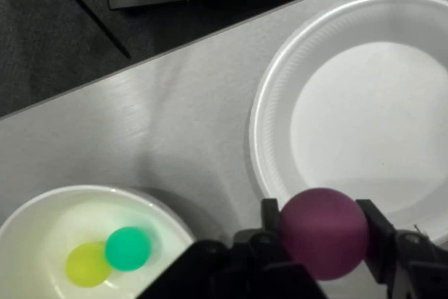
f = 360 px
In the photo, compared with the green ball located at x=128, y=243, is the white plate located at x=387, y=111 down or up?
up
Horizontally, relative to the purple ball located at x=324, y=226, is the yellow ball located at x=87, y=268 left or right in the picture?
left
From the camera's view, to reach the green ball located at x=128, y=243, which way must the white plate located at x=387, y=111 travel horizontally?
left
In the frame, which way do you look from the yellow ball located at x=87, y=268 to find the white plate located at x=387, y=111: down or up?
up
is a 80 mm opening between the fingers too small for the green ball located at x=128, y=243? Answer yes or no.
no
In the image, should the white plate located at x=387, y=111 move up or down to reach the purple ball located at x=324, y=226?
down
